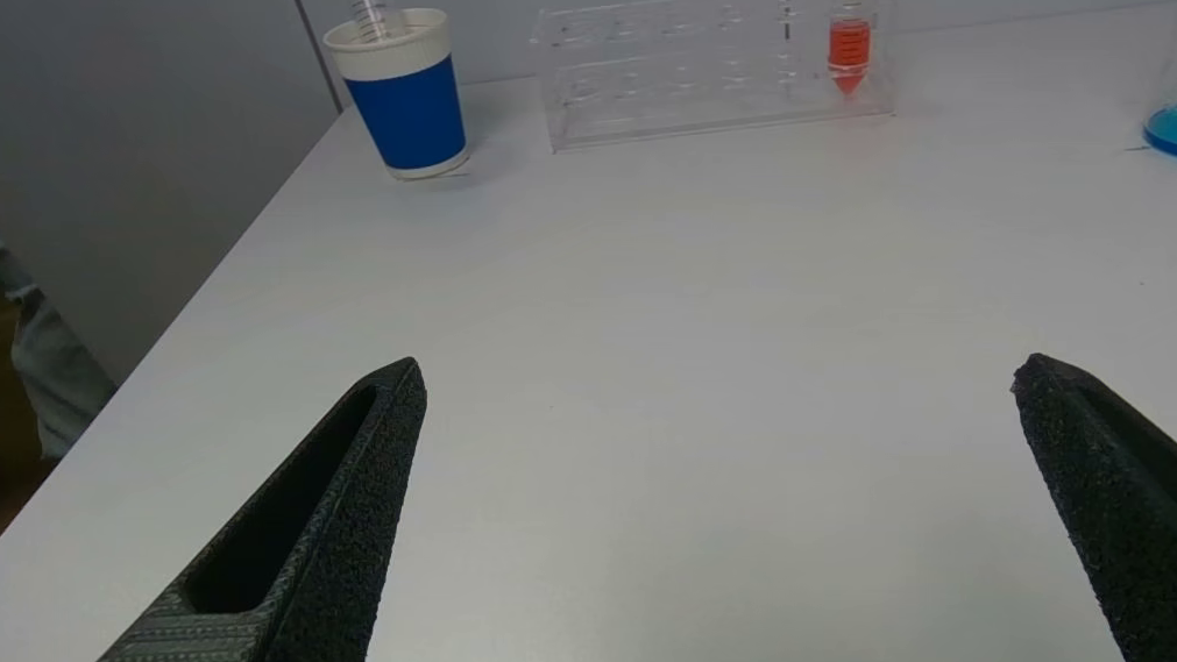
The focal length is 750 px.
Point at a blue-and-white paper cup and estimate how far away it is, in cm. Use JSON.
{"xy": [398, 70], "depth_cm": 47.1}
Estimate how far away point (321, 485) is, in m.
0.09
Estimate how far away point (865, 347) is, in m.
0.33
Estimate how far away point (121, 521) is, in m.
0.30
